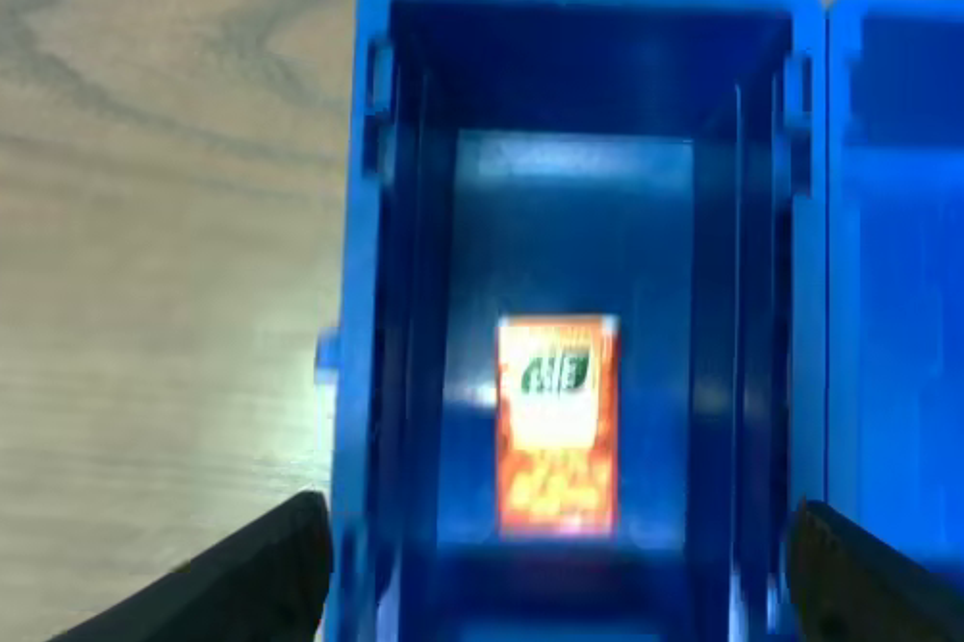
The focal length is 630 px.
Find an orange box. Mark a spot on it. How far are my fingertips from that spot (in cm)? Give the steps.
Where the fingertips would meet: pixel (548, 536), depth: about 9.6 cm
Orange box: pixel (557, 350), depth: about 17.6 cm
Ahead = object depth - fingertip depth = 17.6 - 9.6 = 8.0 cm
Right of the fingertips: about 0.3 cm
Down from the fingertips: about -2.3 cm
Distance = sqrt(ahead^2 + right^2 + down^2) = sqrt(8.0^2 + 0.3^2 + (-2.3)^2) = 8.3 cm
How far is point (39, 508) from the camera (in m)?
0.205
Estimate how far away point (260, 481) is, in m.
0.205
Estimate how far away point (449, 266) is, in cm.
20.5
